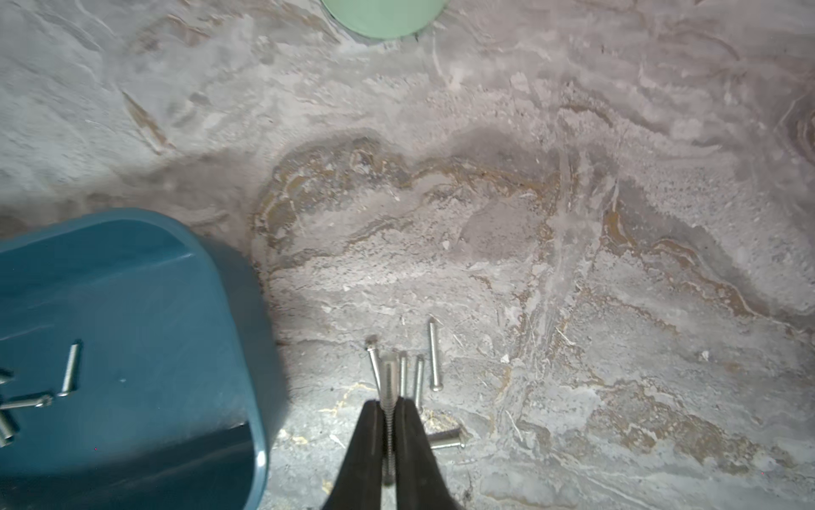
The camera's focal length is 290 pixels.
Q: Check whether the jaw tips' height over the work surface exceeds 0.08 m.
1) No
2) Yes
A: 2) Yes
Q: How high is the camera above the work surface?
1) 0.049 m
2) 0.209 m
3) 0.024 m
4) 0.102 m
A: 2) 0.209 m
